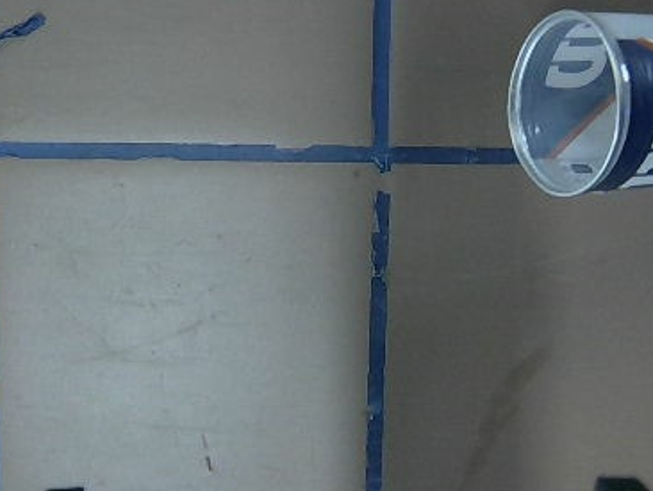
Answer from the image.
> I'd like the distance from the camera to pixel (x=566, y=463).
About 52.7 centimeters.
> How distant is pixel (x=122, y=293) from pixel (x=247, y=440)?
About 12.0 centimeters.
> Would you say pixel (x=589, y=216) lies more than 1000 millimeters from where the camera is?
Nope.
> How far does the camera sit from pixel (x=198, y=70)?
About 47.9 centimeters.
